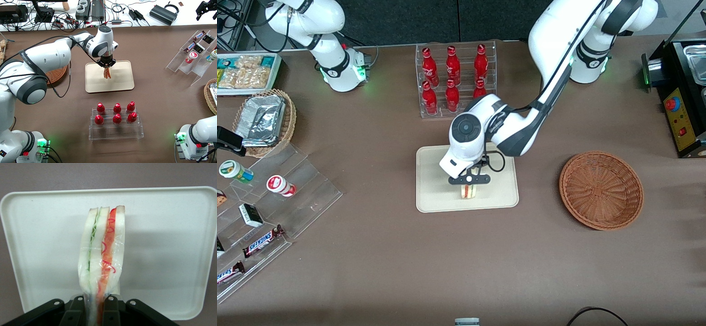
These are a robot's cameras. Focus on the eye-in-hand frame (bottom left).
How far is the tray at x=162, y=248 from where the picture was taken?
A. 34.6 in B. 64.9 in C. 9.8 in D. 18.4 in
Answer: C. 9.8 in
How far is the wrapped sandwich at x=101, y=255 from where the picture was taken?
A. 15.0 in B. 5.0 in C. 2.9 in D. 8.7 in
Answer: B. 5.0 in
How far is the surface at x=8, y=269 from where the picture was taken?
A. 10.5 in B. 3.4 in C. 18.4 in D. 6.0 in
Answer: A. 10.5 in
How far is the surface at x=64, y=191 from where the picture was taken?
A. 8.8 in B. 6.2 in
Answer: A. 8.8 in
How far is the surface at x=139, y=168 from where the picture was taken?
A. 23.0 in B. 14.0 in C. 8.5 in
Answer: C. 8.5 in
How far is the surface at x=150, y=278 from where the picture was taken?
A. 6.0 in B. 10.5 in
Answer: B. 10.5 in
